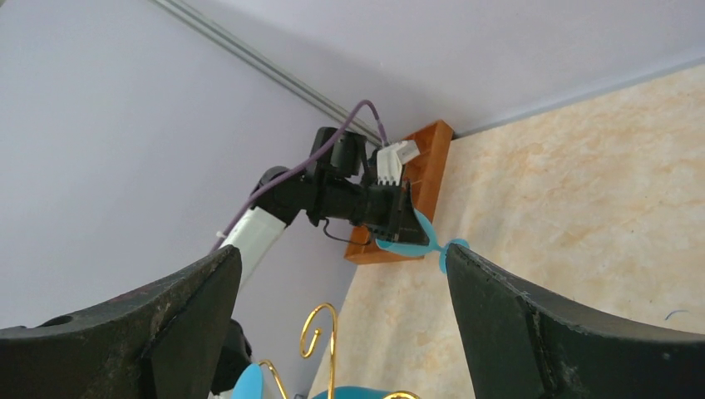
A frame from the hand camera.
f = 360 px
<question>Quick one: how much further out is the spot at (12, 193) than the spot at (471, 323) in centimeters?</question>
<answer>56.7</answer>
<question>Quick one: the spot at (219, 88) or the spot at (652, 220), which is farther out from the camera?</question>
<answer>spot at (219, 88)</answer>
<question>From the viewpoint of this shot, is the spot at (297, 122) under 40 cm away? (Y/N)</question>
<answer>N.</answer>
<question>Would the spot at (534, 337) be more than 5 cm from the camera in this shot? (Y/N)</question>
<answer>Y.</answer>
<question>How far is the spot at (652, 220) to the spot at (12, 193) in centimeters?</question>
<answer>105.6</answer>
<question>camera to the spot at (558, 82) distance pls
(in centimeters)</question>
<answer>63.1</answer>
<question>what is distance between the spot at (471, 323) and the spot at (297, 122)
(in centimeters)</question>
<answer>90.5</answer>
